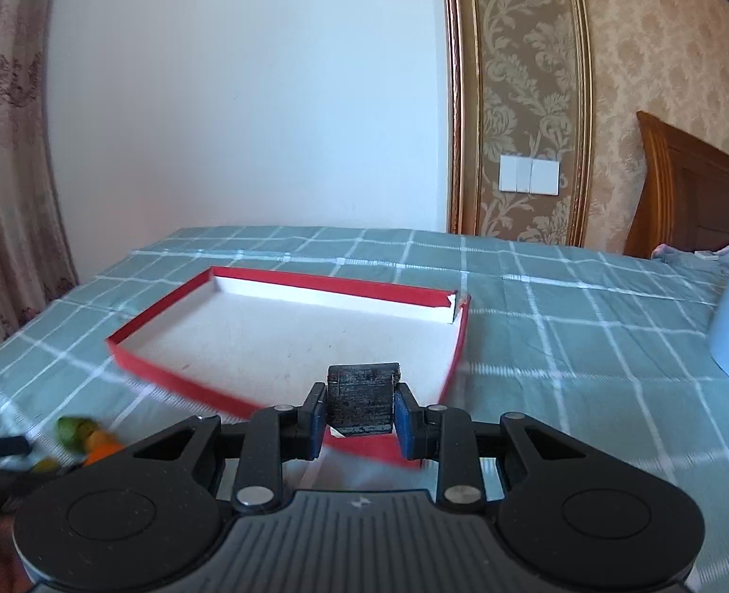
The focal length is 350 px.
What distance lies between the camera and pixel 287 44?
0.694 m

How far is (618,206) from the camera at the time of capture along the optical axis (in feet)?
2.786

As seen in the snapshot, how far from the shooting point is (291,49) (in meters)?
0.701

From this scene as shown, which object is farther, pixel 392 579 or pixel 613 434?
pixel 613 434

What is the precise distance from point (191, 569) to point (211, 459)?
0.129ft

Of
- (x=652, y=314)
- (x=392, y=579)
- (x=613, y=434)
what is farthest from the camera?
(x=652, y=314)

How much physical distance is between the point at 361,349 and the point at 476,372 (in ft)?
0.352

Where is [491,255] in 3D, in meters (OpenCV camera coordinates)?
(0.202, -0.066, 0.537)

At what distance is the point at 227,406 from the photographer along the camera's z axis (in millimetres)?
243

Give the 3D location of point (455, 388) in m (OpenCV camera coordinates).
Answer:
(0.075, 0.075, 0.277)

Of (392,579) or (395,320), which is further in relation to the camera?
(395,320)

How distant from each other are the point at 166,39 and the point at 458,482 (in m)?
1.092

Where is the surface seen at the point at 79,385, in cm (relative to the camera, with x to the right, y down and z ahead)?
(-29.8, 9.0, 27.1)

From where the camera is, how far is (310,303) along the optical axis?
39.8cm

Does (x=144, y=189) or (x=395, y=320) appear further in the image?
(x=144, y=189)

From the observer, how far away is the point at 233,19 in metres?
0.650

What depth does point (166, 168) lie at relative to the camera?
0.812 meters

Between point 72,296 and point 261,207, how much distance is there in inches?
20.97

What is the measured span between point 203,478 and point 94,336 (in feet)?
1.386

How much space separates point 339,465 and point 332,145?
0.775 metres

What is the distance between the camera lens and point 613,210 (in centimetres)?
85.6

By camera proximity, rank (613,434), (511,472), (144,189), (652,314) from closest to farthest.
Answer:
(511,472)
(613,434)
(652,314)
(144,189)

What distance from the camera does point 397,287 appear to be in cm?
36.6
